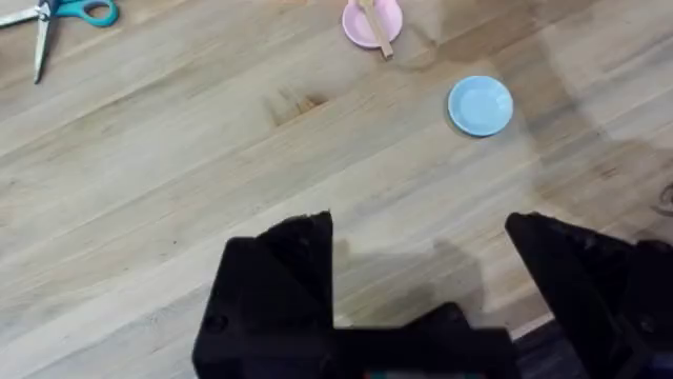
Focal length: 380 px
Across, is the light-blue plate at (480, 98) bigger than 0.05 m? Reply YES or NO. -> YES
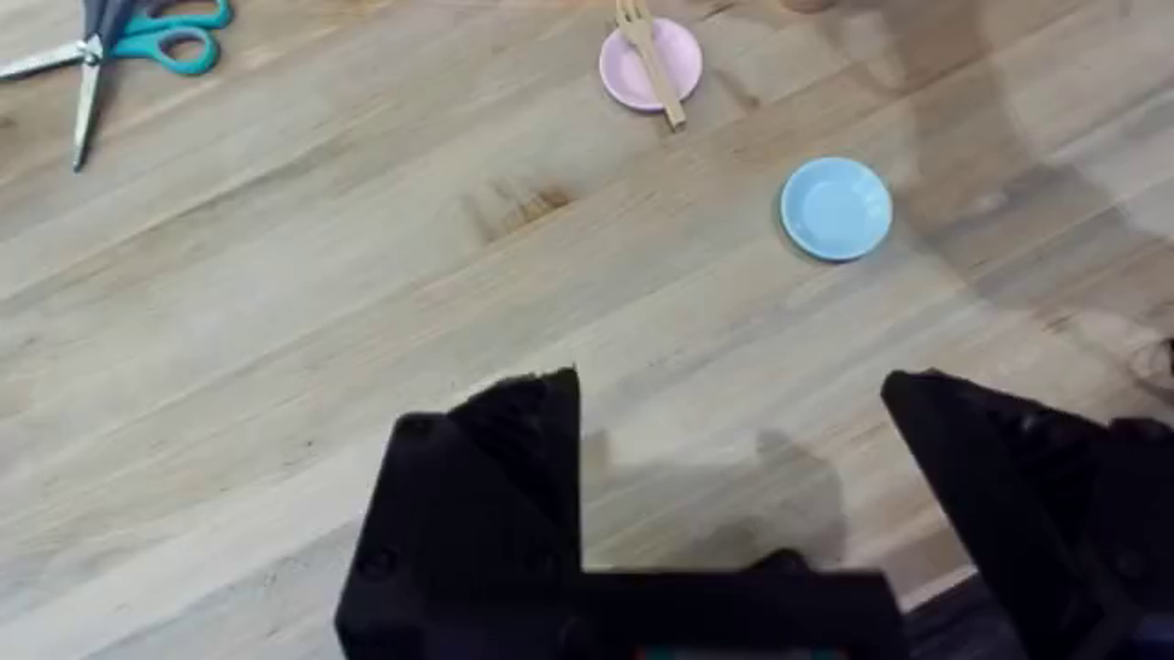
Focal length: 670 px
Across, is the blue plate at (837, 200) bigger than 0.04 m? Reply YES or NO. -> YES
